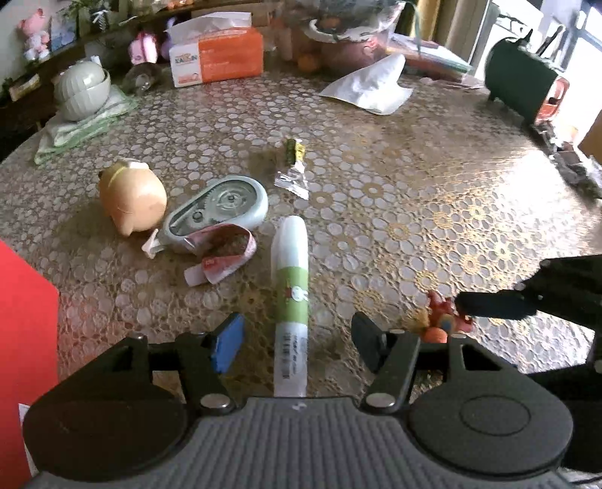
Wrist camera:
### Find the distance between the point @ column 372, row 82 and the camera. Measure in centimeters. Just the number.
32.1

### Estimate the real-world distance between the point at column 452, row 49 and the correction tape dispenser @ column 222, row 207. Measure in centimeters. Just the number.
170.8

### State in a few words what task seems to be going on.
Picking up a white and green tube

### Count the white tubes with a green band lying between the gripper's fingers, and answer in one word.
One

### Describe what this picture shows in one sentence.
A black gripper reaches over a table with a flower-patterned cover, where a white and green glue-stick-like tube, a grey tape dispenser, small toys and an orange tissue box are scattered.

